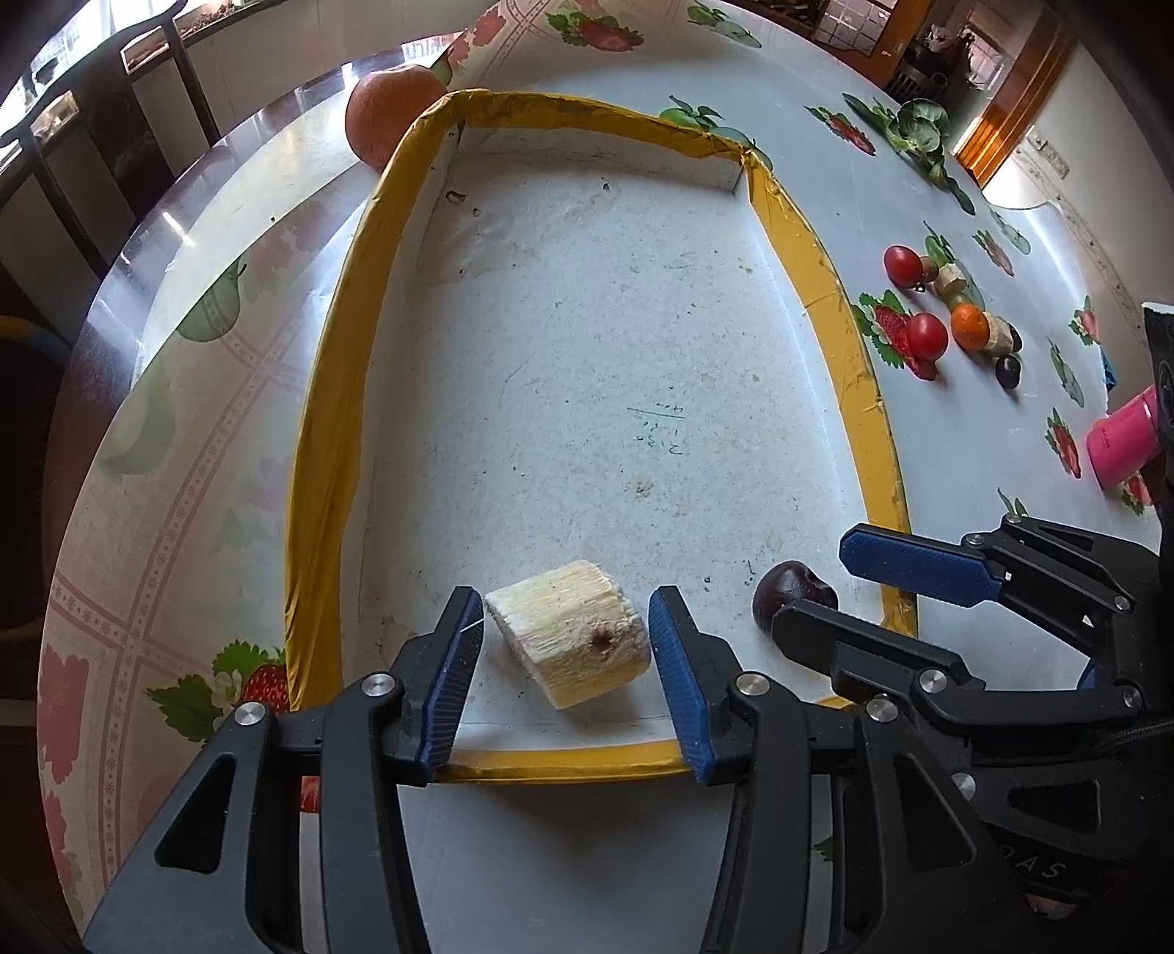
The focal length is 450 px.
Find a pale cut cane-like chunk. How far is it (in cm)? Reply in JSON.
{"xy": [577, 634], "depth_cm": 9.7}
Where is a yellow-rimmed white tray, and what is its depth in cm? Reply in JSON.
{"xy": [593, 343], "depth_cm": 17.7}
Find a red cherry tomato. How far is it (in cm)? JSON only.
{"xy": [927, 332], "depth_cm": 19.7}
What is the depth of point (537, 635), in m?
0.097
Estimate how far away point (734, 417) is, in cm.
17.2
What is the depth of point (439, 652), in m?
0.088
